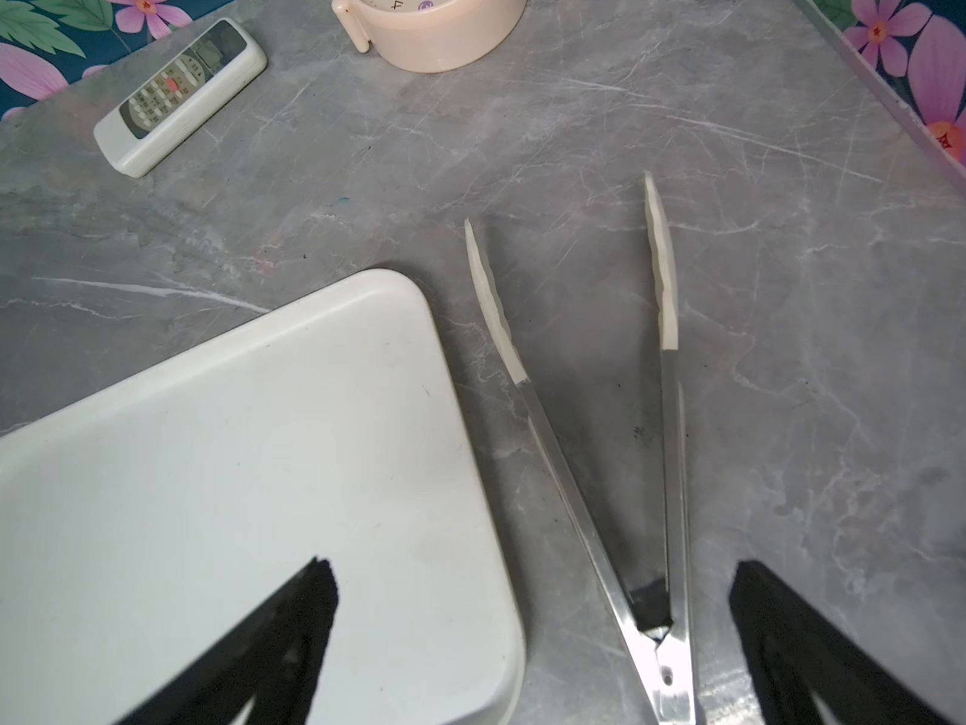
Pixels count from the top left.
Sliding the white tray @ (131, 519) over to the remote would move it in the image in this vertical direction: up.
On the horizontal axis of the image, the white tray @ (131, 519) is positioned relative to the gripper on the left.
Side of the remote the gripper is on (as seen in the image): right
